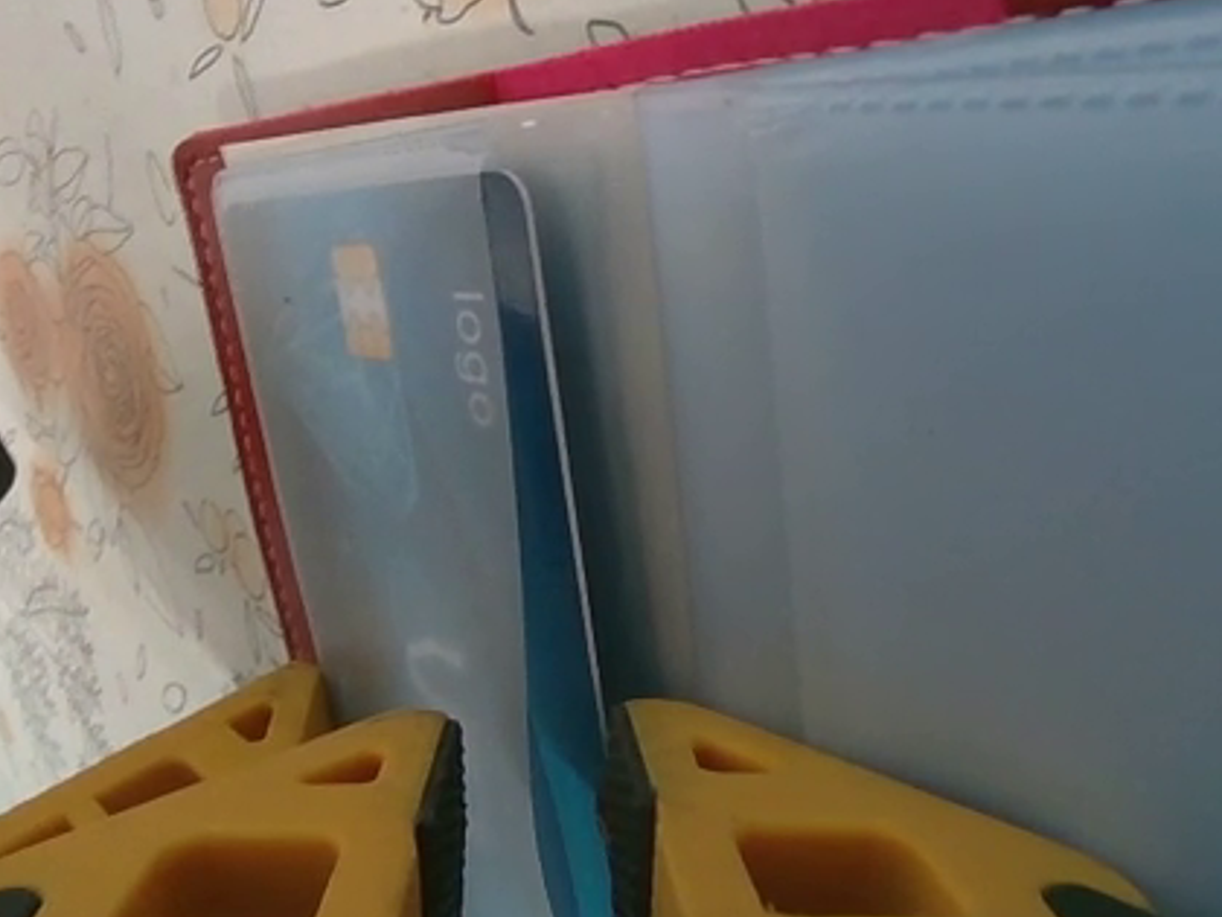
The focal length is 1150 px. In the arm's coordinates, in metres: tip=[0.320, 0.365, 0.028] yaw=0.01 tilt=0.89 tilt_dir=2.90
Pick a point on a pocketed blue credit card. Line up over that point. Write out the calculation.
Pocketed blue credit card: pixel (391, 307)
Where the gripper would land: (576, 745)
Gap right in the picture ≈ -0.023 m
Gap up in the picture ≈ 0.034 m
Picture right, in the arm's axes = (cos(yaw), sin(yaw)) = (cos(0.01), sin(0.01)) = (1.000, 0.010)
Picture up, in the arm's axes = (-sin(yaw), cos(yaw)) = (-0.010, 1.000)
Move = gap right · picture right + gap up · picture up = -0.023 · (1.000, 0.010) + 0.034 · (-0.010, 1.000) = (-0.023, 0.034) m
Target = tip + move = (0.320, 0.365) + (-0.023, 0.034) = (0.297, 0.399) m
Length of the move = √((-0.023)² + 0.034²) = 0.041 m
Lined up to begin with (within 0.02 m)? 0.041 ≥ 0.02, so no
